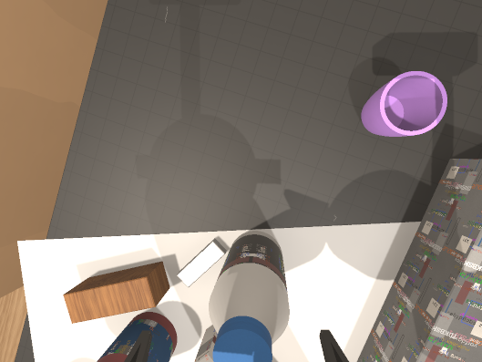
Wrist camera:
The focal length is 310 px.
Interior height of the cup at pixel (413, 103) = 5.5 cm
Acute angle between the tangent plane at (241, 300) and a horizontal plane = 66 deg
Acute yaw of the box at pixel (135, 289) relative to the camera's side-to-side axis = 15 deg
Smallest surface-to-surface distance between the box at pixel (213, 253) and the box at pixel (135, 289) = 1.5 cm
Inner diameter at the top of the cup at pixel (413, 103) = 3.9 cm
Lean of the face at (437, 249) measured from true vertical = 0 deg
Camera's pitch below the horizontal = 83 deg
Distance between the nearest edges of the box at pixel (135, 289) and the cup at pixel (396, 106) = 23.5 cm
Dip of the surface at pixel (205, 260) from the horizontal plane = 0 deg
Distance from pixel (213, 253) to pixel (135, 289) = 7.9 cm
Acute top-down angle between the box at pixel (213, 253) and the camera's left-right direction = 44 deg
